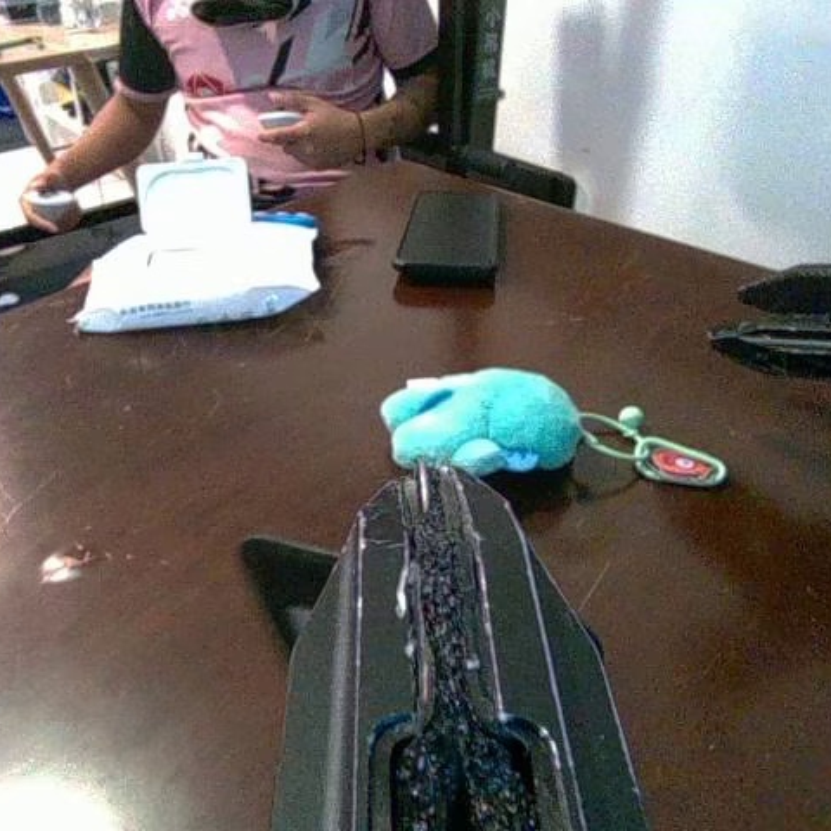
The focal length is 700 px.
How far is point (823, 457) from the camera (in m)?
0.350
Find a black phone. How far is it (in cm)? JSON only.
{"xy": [450, 238], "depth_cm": 54.0}
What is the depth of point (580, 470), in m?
0.353
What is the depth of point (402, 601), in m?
0.079
